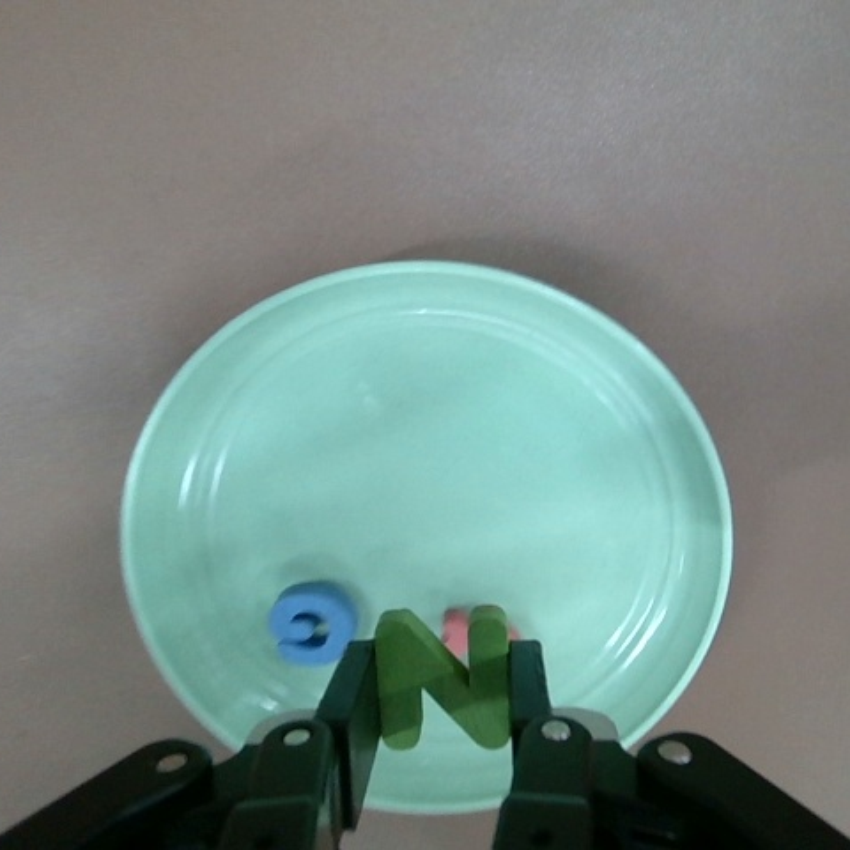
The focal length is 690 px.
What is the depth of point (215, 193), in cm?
21.5
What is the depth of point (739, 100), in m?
0.207
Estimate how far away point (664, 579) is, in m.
0.242
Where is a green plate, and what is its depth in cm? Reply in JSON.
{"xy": [434, 438], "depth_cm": 23.4}
